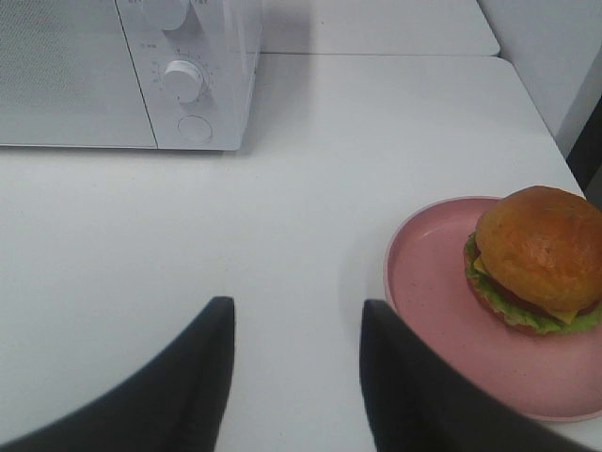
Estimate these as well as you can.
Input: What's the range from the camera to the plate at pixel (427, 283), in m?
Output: 0.416m
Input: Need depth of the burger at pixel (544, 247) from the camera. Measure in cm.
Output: 33.5cm
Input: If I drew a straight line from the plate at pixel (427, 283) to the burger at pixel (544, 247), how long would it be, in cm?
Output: 10.8cm
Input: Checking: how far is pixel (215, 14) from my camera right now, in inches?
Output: 16.2in
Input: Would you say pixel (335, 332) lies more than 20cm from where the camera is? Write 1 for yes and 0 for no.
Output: 1
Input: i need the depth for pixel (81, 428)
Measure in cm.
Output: 6.3cm
